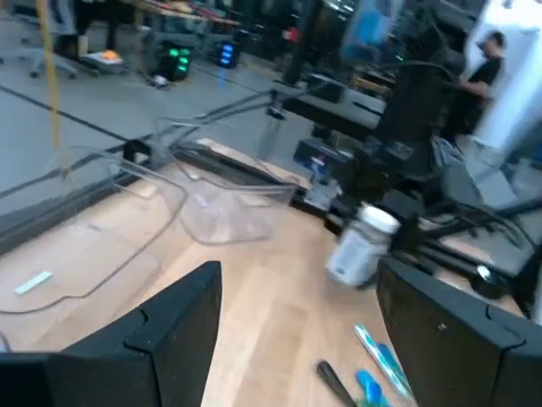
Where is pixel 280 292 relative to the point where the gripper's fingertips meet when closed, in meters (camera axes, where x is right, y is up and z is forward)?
(0.005, -0.100, 0.385)

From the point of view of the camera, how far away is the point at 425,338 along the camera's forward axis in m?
0.08

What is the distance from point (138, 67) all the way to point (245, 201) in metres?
4.30

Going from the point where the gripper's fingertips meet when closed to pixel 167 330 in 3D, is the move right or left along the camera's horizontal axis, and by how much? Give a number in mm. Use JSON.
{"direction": "left", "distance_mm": 26}

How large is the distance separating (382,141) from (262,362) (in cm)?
42.4

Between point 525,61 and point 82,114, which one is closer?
point 82,114

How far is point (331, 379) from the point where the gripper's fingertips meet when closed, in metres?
0.33

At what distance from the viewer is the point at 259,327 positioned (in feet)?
1.40

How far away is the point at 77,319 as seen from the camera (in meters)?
0.36

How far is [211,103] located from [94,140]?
1853 millimetres

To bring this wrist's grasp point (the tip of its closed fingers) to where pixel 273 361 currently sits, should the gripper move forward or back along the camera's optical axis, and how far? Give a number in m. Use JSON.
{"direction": "forward", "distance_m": 0.281}

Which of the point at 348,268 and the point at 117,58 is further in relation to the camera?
the point at 117,58

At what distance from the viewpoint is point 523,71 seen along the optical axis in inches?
176.88

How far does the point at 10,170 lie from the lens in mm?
1947

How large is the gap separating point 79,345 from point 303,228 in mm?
614

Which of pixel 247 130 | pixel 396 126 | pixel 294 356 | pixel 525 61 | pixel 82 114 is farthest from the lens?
pixel 525 61

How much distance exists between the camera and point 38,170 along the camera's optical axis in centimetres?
203.4

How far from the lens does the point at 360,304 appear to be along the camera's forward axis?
52.4 centimetres

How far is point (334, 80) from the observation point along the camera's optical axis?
110.9cm

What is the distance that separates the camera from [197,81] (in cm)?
485.9

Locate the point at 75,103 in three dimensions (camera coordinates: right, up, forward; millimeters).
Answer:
(-1644, 838, 3017)

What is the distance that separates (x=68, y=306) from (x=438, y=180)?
0.49 meters

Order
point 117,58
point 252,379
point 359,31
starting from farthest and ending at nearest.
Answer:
point 117,58
point 359,31
point 252,379

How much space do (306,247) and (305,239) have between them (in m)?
0.02

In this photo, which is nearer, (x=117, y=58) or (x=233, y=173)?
(x=233, y=173)

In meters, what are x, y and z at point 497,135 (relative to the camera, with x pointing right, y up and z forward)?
(2.587, 0.780, 4.212)

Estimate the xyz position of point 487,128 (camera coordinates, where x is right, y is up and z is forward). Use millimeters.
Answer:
(2466, 856, 4205)
